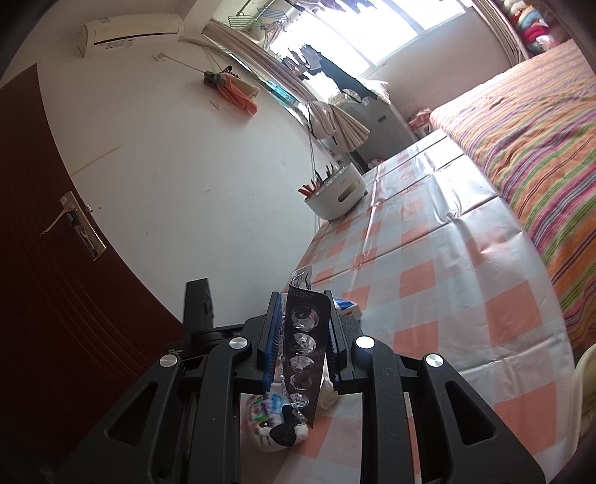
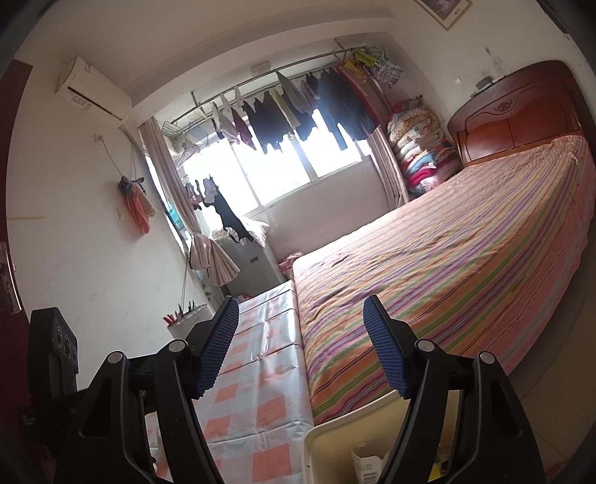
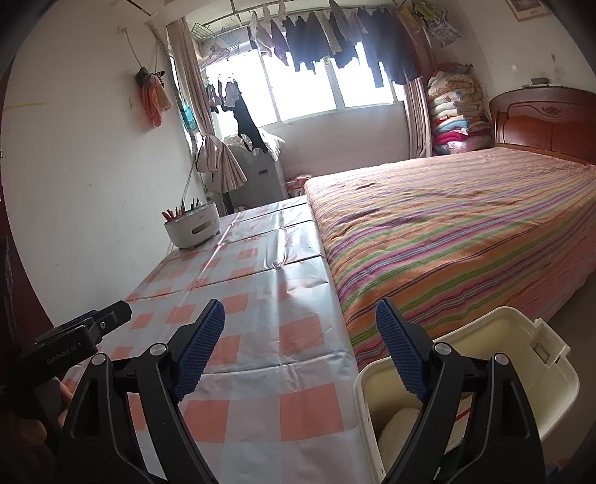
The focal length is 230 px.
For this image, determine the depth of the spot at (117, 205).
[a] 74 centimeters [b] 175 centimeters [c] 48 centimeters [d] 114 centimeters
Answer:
a
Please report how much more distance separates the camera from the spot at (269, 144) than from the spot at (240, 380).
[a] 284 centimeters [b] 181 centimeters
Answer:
b
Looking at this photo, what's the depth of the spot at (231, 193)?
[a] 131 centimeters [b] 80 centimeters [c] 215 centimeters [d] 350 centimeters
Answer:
c
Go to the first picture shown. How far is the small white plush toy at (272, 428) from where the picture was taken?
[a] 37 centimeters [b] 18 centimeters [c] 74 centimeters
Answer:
b
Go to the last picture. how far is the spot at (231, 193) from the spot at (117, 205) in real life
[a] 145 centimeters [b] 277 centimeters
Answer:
a
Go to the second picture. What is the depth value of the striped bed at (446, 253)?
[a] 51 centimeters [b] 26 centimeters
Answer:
a
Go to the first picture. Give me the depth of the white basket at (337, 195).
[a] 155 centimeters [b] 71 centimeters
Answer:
b
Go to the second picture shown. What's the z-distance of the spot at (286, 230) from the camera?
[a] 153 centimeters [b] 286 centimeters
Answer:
b
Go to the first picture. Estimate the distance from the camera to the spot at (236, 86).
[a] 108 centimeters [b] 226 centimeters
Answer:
a
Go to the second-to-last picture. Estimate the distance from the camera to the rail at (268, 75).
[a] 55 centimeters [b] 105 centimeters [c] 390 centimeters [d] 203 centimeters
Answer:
d
